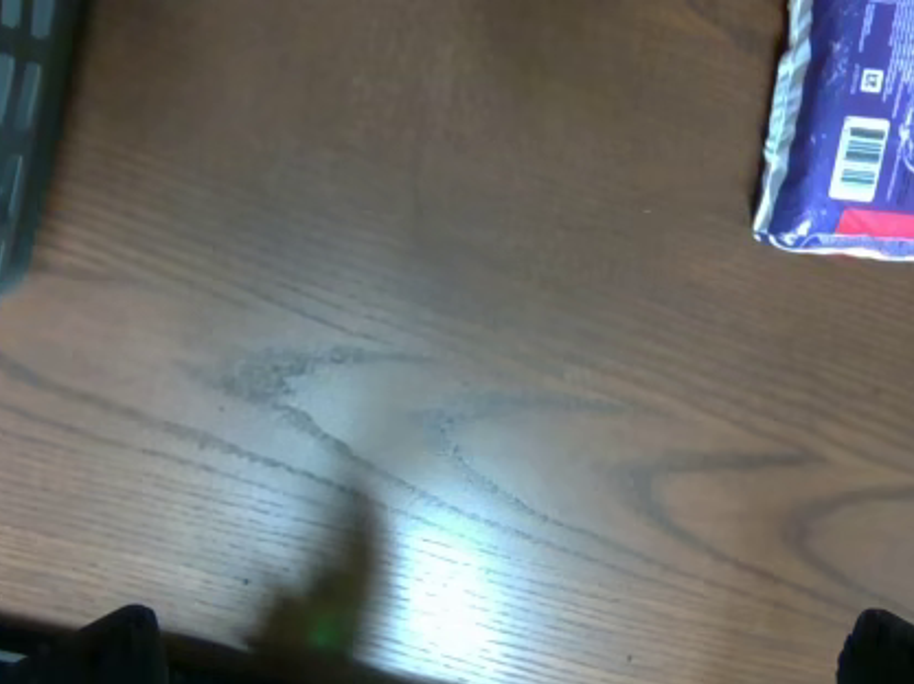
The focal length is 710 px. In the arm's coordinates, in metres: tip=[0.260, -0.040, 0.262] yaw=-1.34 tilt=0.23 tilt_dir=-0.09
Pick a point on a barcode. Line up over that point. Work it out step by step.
Barcode: pixel (866, 130)
Where the gripper would land: (455, 336)
Error right in the picture ≈ 0.168 m
Error up in the picture ≈ 0.095 m
Picture right, in the arm's axes = (cos(yaw), sin(yaw)) = (cos(-1.34), sin(-1.34)) = (0.229, -0.973)
Picture up, in the arm's axes = (-sin(yaw), cos(yaw)) = (0.973, 0.229)
Move = error right × picture right + error up × picture up = 0.168 × (0.229, -0.973) + 0.095 × (0.973, 0.229) = (0.131, -0.142) m
New position = tip + move = (0.260, -0.040) + (0.131, -0.142) = (0.391, -0.182) m
Length of the move = √(0.131² + (-0.142)²) = 0.193 m
Lined up before moving (within 0.02 m)? 0.193 ≥ 0.02, so no
